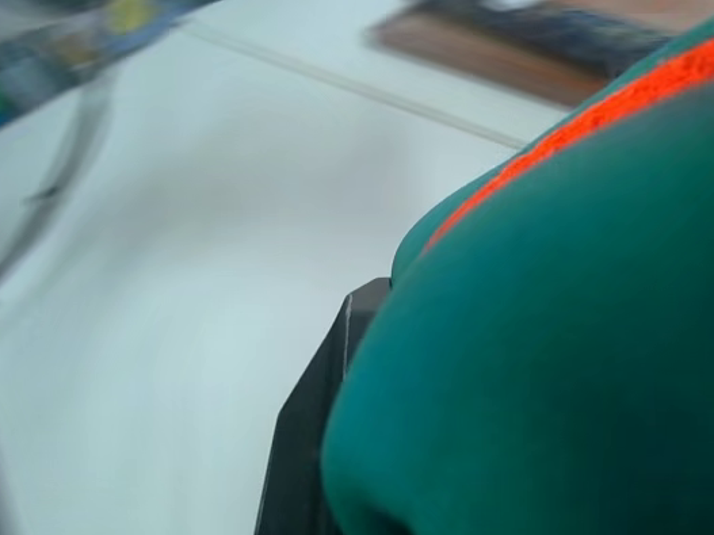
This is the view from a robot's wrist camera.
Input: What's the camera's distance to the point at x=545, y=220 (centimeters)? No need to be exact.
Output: roughly 6 cm
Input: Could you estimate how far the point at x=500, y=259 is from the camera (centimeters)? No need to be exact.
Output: roughly 7 cm
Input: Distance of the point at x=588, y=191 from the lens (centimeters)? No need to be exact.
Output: roughly 6 cm
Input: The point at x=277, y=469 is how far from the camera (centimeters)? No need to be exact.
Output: roughly 7 cm
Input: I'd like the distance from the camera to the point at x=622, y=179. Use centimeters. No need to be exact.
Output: roughly 6 cm
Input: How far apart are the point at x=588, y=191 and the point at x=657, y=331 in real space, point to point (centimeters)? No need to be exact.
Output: roughly 2 cm
